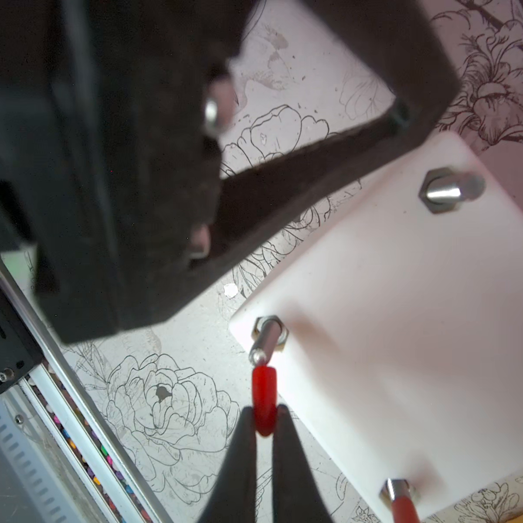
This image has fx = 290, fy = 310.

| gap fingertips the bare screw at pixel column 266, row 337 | 0.026 m |
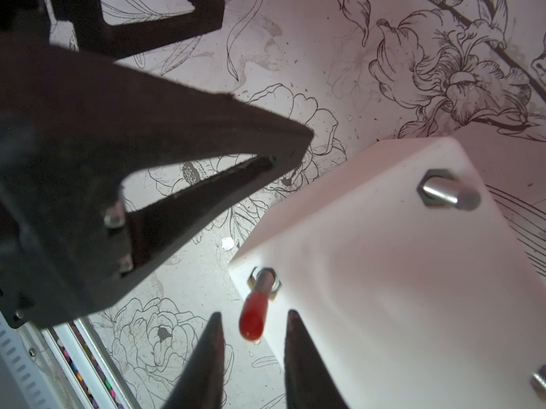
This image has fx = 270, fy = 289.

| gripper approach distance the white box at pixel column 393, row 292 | 0.015 m |
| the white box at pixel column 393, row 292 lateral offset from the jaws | right: 0.056 m |
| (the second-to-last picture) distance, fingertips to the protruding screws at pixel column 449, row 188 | 0.093 m |
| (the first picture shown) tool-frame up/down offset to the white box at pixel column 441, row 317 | up: 0.023 m |
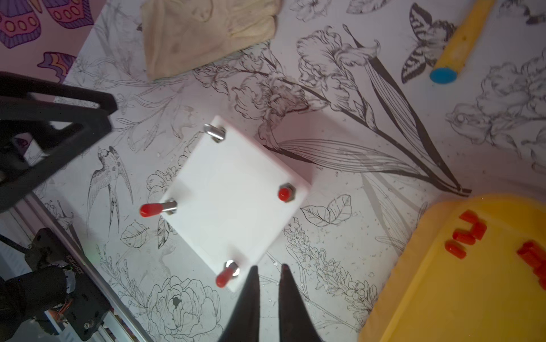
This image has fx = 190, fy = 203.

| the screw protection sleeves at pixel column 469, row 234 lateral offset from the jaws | right: 0.224 m |
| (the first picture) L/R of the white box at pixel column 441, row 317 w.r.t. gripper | right |
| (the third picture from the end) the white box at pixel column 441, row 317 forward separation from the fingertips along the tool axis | 0.022 m |
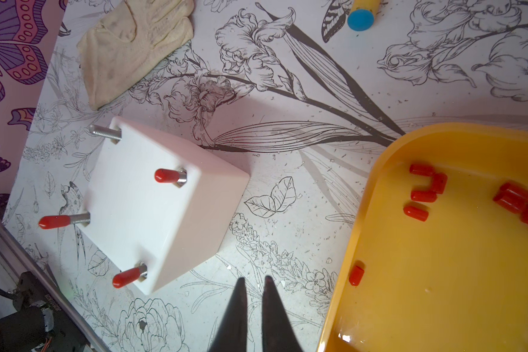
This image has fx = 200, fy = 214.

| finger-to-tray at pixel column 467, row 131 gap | 0.166 m |
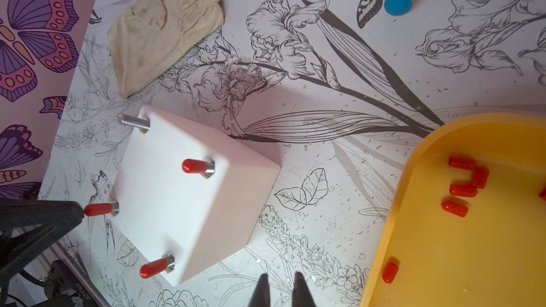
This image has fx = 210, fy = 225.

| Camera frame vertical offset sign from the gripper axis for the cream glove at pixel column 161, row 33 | up |
